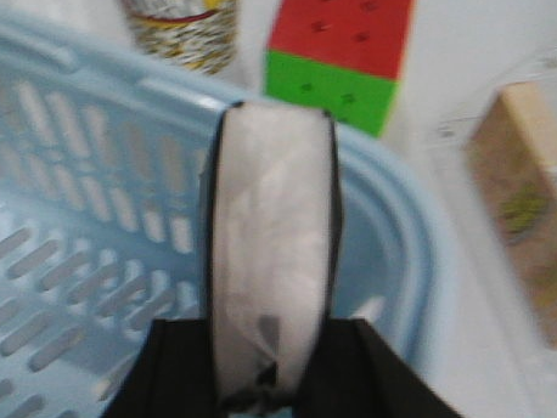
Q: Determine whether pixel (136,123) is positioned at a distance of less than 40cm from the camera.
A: Yes
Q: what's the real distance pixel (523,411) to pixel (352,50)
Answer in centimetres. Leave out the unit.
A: 25.5
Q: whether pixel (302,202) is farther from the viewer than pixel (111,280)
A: No
